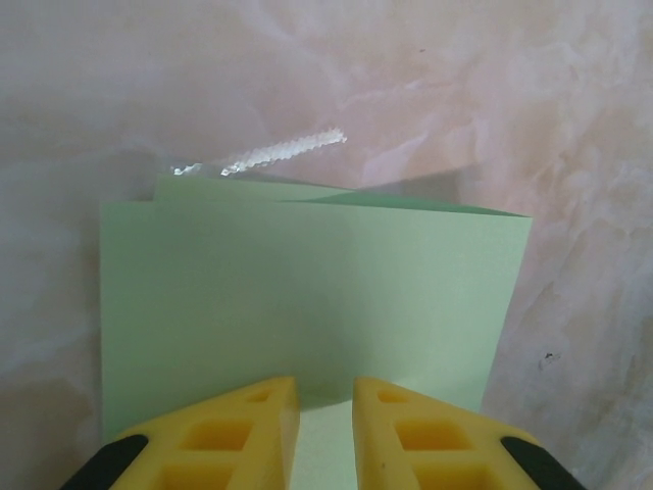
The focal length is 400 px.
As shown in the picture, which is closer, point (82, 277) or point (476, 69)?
point (82, 277)

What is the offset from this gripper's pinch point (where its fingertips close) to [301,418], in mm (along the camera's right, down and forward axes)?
(-5, 6, 1)

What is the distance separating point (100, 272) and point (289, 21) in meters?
0.058

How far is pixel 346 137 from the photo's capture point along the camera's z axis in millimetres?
88

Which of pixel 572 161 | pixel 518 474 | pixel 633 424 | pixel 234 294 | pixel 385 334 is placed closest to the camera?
pixel 518 474

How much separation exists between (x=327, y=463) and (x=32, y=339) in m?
0.073

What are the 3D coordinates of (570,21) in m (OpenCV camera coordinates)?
(0.075, -0.067, 0.118)

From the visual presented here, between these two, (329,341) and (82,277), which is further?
(329,341)

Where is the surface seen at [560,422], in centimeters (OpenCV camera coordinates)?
(9.8, 7.1, 16.2)

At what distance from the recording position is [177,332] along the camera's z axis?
0.247ft

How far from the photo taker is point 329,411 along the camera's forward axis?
9.8 centimetres

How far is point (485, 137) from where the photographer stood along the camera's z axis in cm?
10.9

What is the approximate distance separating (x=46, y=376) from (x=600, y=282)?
0.181 m

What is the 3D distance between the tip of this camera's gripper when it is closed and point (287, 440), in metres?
0.015

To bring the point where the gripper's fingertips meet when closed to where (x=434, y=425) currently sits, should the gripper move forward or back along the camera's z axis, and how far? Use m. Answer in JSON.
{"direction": "back", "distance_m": 0.023}

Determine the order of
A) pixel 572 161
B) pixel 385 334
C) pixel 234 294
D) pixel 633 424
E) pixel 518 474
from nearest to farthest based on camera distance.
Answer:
pixel 518 474, pixel 234 294, pixel 385 334, pixel 572 161, pixel 633 424

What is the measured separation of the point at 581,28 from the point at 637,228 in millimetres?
88

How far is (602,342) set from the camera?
0.548 ft

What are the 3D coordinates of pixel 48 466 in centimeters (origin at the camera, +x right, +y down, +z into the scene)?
(-4.8, 3.9, 7.0)

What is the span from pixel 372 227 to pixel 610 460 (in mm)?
201

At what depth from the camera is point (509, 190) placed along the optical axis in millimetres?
119

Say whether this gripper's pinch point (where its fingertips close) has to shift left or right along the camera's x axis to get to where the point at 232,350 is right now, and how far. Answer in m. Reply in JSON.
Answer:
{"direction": "left", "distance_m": 0.019}

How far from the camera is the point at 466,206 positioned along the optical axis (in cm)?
10.9

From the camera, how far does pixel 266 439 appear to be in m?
0.063

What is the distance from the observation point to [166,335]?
7.5 cm

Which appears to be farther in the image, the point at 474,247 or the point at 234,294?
the point at 474,247

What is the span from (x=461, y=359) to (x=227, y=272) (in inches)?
3.06
